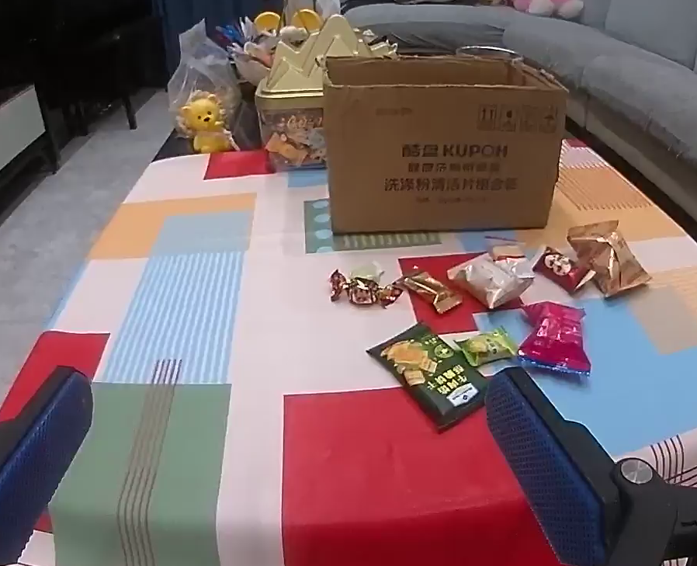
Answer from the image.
Please report the distance between the lens and the yellow bear toy at (206, 122).
A) 1050 mm
B) 634 mm
B
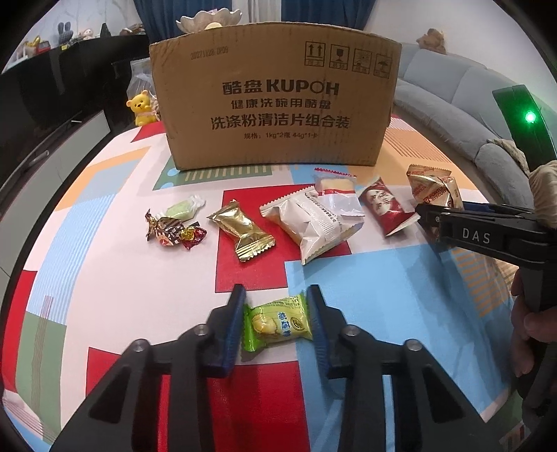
Please report the distance between the lens and the pale green candy at (183, 208).
A) 168 mm
B) 360 mm
A
